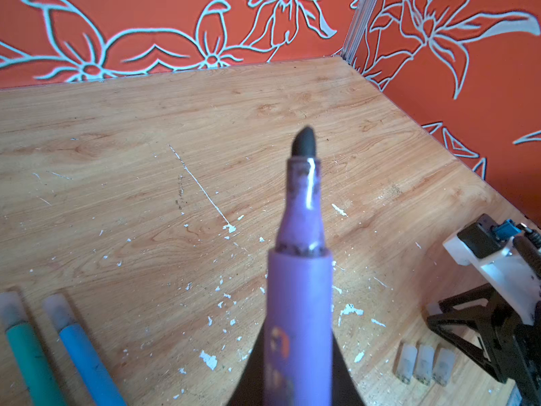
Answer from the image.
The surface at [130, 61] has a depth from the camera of 469 millimetres.
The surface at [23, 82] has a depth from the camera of 420 millimetres.
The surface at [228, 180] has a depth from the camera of 364 millimetres.
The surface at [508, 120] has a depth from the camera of 462 millimetres.
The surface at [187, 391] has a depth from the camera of 227 millimetres.
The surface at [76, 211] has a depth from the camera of 303 millimetres.
